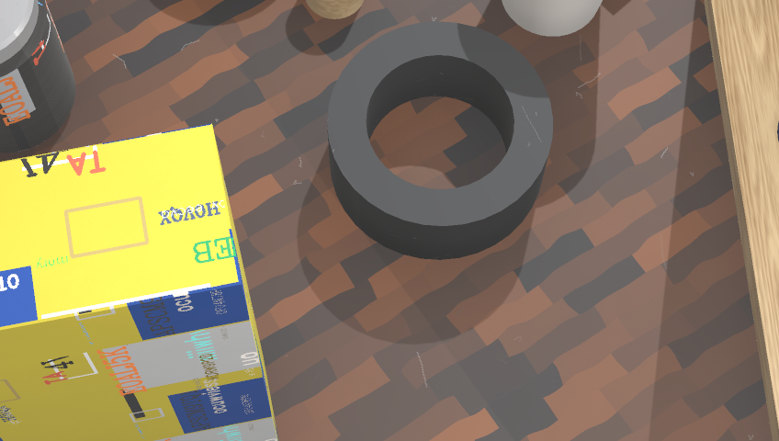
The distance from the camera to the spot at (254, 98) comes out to 86.3 cm.
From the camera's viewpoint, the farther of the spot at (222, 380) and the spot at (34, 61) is the spot at (34, 61).
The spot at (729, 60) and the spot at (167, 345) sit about 41.3 cm from each other.
